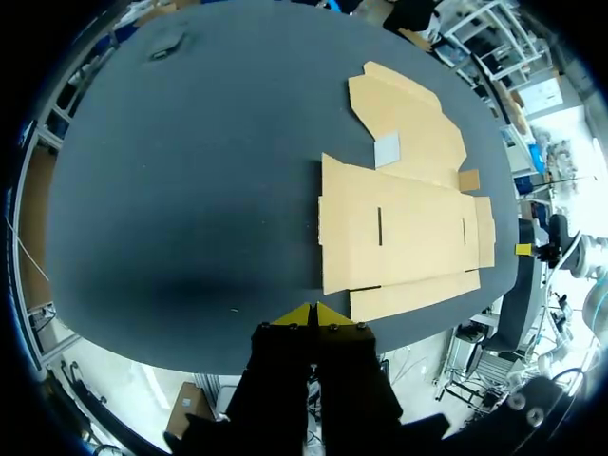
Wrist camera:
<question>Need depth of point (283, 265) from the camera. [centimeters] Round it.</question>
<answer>Close to 19 centimeters.</answer>
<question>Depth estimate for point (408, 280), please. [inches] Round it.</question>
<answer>Looks like 9 inches.</answer>
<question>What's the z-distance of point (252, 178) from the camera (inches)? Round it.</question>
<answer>About 7 inches from the camera.</answer>
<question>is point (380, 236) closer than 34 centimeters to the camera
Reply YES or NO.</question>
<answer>YES</answer>
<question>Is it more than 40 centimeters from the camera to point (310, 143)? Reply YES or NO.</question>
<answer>NO</answer>
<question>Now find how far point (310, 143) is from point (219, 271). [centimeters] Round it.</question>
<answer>My estimate is 16 centimeters.</answer>
